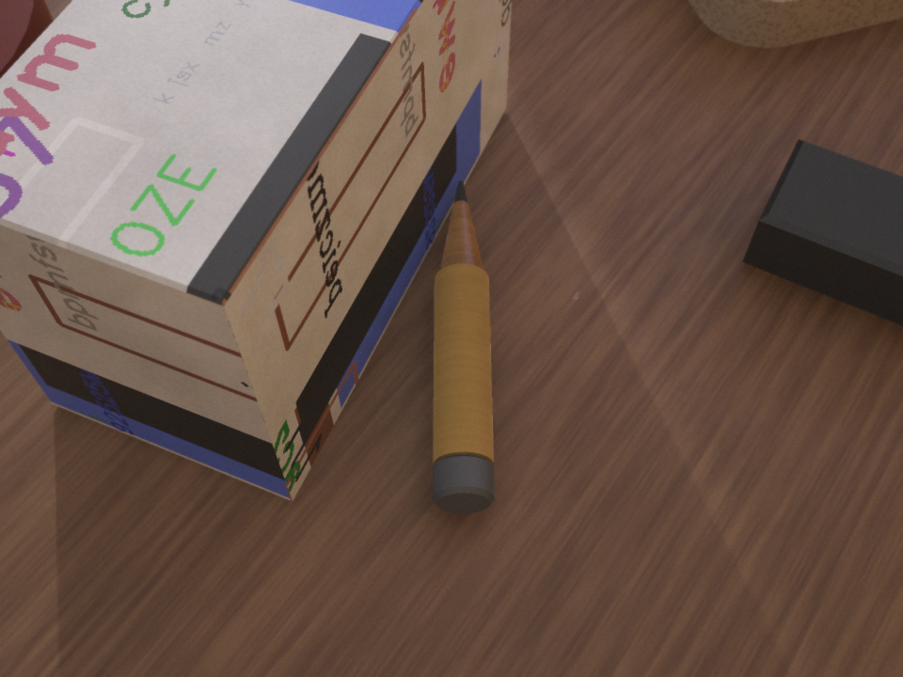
[request] i need the depth for the surface at x=768, y=512
Report lengths in centimetres.
[reply] 22 centimeters
[request] i need the depth for the marker at x=462, y=372
Report lengths in centimetres.
[reply] 22 centimeters
[request] i need the depth for the surface at x=472, y=83
Report lengths in centimetres.
[reply] 24 centimeters
[request] i need the depth for the surface at x=159, y=414
Report lengths in centimetres.
[reply] 21 centimeters
